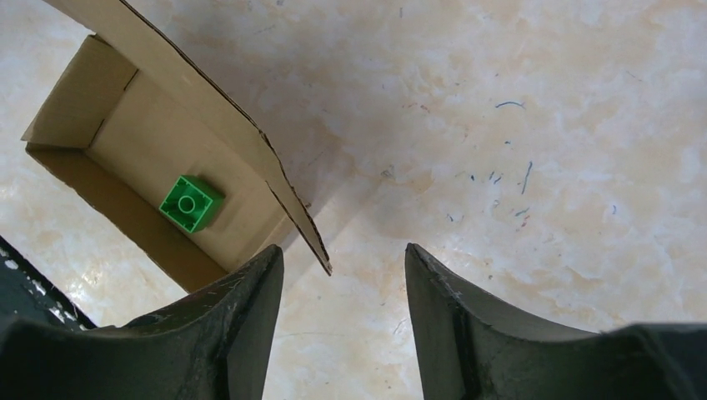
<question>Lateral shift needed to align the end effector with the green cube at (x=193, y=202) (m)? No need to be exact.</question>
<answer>0.12 m left</answer>
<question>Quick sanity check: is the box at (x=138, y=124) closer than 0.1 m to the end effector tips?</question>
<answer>no</answer>
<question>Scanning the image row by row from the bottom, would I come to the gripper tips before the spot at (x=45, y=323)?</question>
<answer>no</answer>
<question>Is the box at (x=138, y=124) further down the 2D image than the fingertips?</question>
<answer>no</answer>
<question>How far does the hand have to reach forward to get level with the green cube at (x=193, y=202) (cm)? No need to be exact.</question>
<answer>10 cm</answer>
